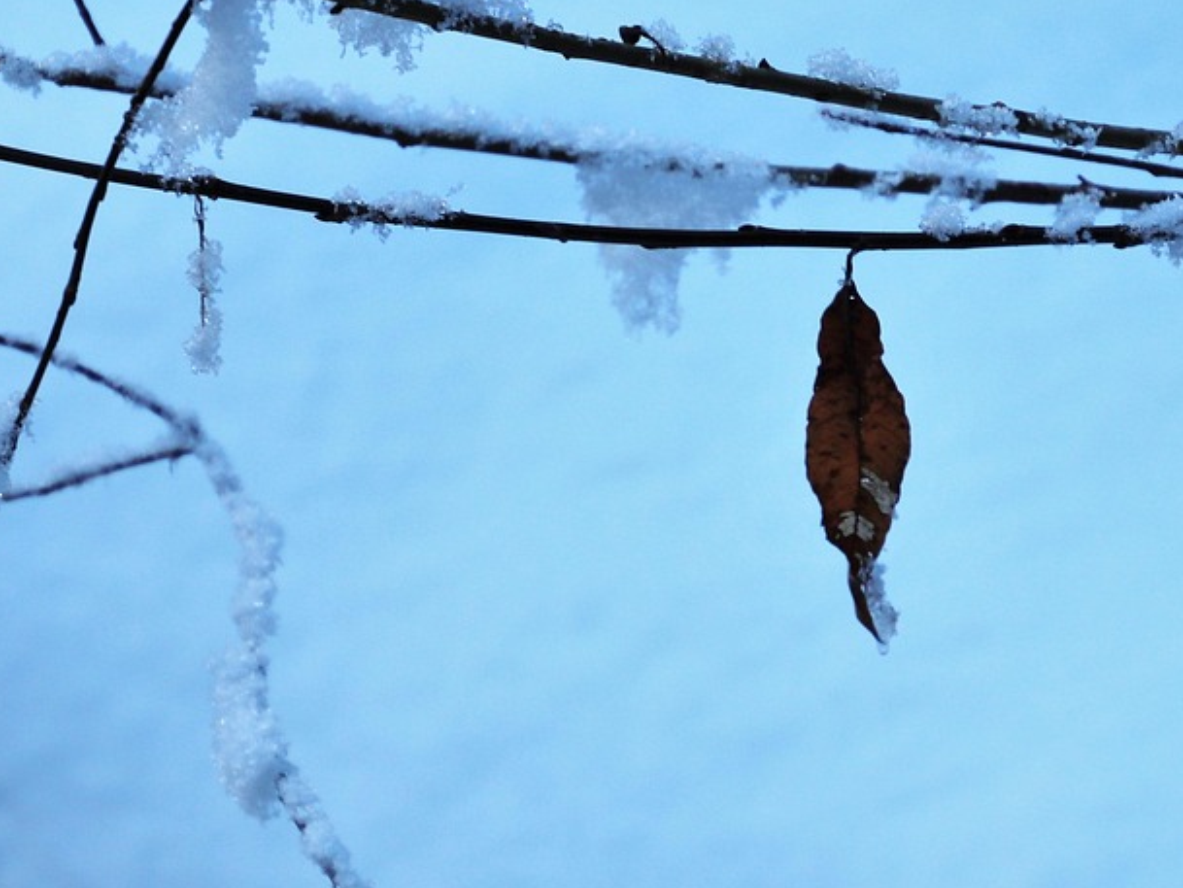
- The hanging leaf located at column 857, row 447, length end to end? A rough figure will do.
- roughly 6 cm
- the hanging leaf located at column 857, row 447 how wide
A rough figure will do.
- roughly 2 cm
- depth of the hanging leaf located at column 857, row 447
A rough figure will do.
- roughly 31 cm
